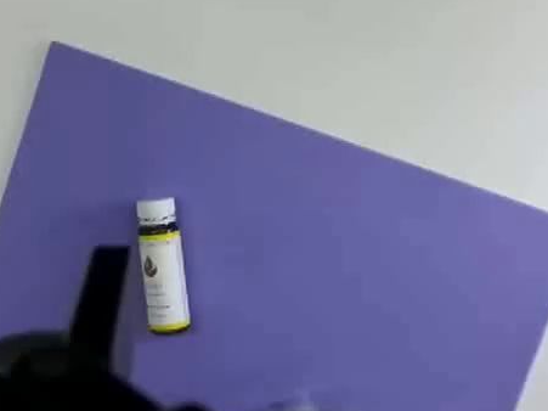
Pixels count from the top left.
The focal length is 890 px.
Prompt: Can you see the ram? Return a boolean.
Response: False

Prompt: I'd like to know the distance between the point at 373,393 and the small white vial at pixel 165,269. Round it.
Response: Roughly 0.15 metres.

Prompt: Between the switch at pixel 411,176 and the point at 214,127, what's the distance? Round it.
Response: No switch in view.

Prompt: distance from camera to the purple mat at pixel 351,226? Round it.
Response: Roughly 0.53 metres.

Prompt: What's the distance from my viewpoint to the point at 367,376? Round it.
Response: Roughly 0.54 metres.

